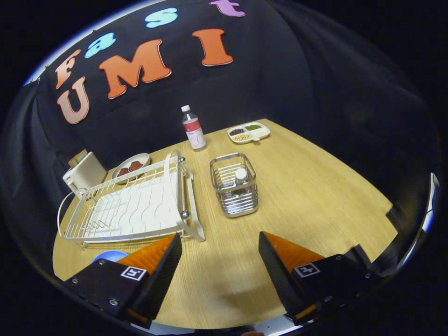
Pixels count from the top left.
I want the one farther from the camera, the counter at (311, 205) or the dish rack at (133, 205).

The dish rack

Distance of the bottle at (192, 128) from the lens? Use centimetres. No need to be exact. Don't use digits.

Fifty centimetres

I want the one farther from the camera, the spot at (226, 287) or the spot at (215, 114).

The spot at (215, 114)

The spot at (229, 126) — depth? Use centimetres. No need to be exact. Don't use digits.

Seventy-seven centimetres

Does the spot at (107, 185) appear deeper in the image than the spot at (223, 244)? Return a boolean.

True

